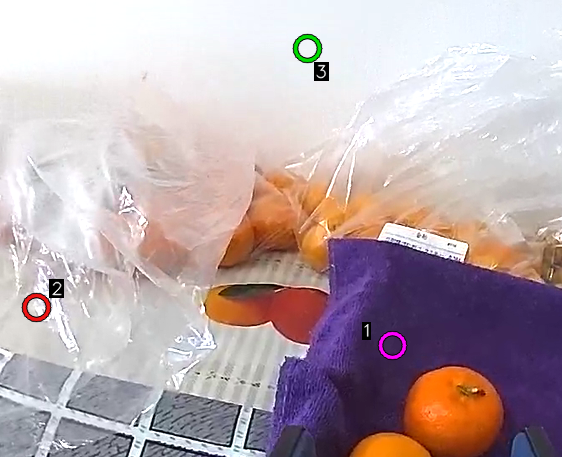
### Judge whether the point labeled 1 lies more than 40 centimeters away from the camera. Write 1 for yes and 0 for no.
0

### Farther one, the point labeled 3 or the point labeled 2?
the point labeled 3

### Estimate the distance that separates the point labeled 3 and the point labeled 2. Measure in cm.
26.4 centimeters

